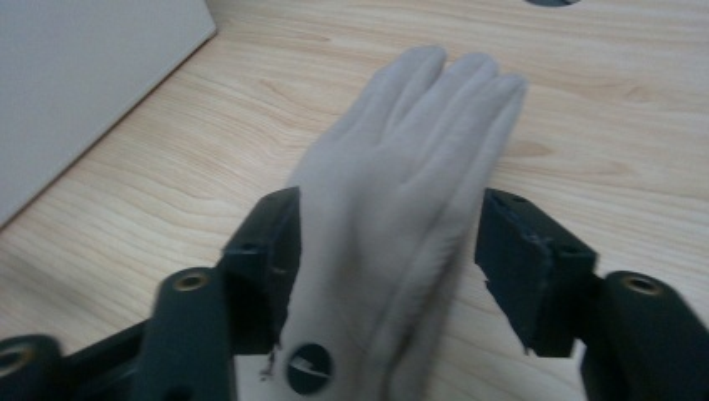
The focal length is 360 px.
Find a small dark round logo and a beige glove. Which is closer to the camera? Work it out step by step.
Small dark round logo: at (308, 363), depth ~ 9.8 cm
Beige glove: at (392, 172), depth ~ 15.1 cm
Depths: 9.8 < 15.1
Answer: small dark round logo
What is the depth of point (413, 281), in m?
0.129
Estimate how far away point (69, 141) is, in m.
0.221
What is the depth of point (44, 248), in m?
0.194
